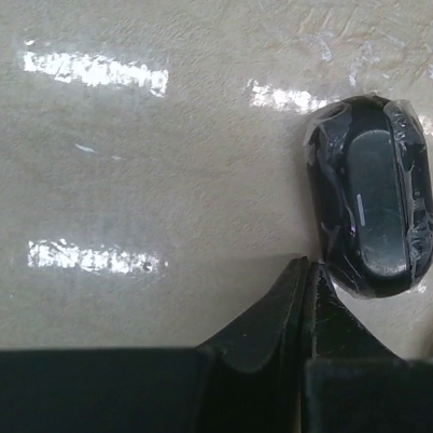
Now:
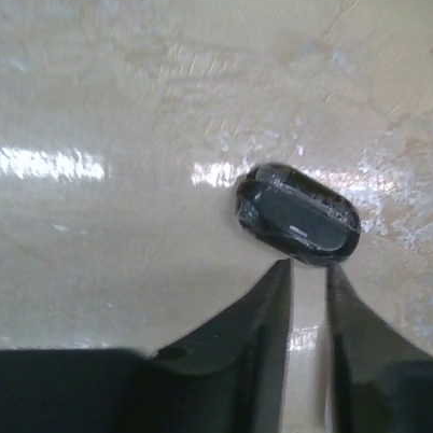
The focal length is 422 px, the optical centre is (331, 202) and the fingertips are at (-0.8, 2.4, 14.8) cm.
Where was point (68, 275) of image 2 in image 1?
[93, 216]
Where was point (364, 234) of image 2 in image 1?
out of view
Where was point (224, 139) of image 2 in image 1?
[326, 41]
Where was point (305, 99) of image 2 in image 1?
out of view
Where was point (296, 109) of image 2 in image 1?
out of view
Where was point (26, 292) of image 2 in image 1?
[36, 234]
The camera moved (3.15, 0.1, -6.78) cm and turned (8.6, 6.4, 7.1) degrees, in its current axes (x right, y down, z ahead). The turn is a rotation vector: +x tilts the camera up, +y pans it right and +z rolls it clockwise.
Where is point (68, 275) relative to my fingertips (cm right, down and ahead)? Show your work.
Same point in image 1: (93, 216)
Lens distortion: small
With the camera's turn undone = (93, 216) rotated by (-8.6, -6.4, -7.1) degrees = (28, 319)
Shift in y = 319 − 275 = 44 px
Pixels from centre = 319 − 202 = 117 px
Depth = (focal length × move down − pixels from centre × move ahead) / shift = (422 × 0.1 − 117 × (-6.78)) / 44 = (42.2 − (-793.26)) / 44 = 835.46 / 44 = 19.0 cm
Right of the camera ≈ -12.0 cm
Down from the camera ≈ 3.3 cm
Offset = (right, down, depth) − fingertips = (-12.0, 3.3, 19.0) − (-0.8, 2.4, 14.8) = (-11.2, 0.9, 4.2) cm
Between the fingers? no
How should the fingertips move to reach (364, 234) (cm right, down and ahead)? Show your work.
Same point in image 1: out of view, so can't triangulate
Depth ≈ 23.9 cm
Right of the camera = (x − centre x) × depth / focal length = (364 − 331) × 23.9 / 422 = 1.9 cm
Down from the camera = (y − centre y) × depth / focal length = (234 − 202) × 23.9 / 422 = 1.8 cm
Offset = (right, down, depth) − fingertips = (1.9, 1.8, 23.9) − (-0.8, 2.4, 14.8) = (2.7, -0.6, 9.1) cm
Between the fingers? no
